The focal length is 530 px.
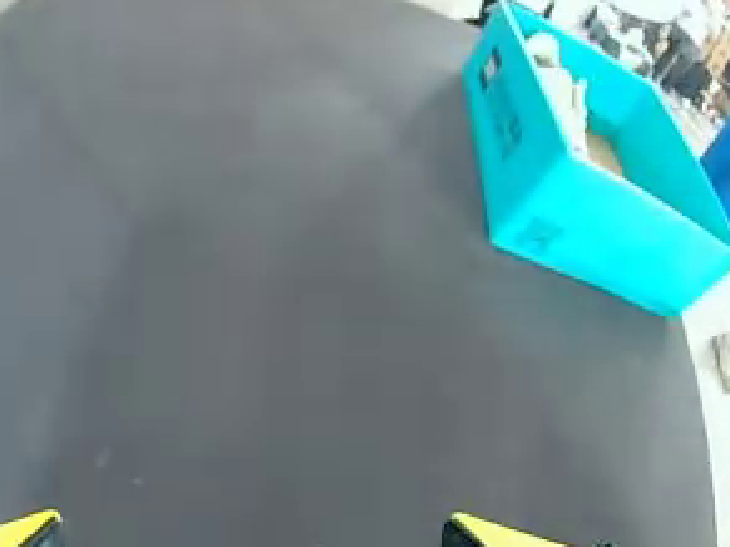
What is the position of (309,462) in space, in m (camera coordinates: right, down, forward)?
(-0.035, 0.129, 0.343)

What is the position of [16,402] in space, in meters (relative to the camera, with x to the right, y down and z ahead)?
(-0.227, 0.082, 0.285)

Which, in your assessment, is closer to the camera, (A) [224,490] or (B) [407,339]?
(A) [224,490]

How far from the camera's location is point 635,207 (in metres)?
0.480

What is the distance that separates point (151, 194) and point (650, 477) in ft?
1.814

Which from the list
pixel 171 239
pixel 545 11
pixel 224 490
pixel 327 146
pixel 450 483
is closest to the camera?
pixel 224 490

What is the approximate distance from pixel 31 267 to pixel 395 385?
0.297m

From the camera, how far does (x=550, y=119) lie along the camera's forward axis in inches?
19.05

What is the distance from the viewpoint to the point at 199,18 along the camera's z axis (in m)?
0.626

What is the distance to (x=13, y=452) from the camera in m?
0.266

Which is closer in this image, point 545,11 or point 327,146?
point 327,146

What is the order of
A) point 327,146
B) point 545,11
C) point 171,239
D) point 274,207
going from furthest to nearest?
point 545,11 → point 327,146 → point 274,207 → point 171,239

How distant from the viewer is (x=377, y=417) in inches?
15.05

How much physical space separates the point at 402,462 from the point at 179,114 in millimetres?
391

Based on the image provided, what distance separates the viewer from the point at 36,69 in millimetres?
474

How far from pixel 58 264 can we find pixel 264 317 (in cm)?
16.6

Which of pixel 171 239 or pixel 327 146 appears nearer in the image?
pixel 171 239

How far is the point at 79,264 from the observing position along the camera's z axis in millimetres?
361

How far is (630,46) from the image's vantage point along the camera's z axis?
12.315 feet

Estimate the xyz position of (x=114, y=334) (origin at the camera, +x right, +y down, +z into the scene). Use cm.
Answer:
(-17.6, 4.2, 34.1)

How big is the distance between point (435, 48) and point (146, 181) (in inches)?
21.74

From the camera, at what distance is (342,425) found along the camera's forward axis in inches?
14.49

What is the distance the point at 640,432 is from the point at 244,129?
51.4 centimetres
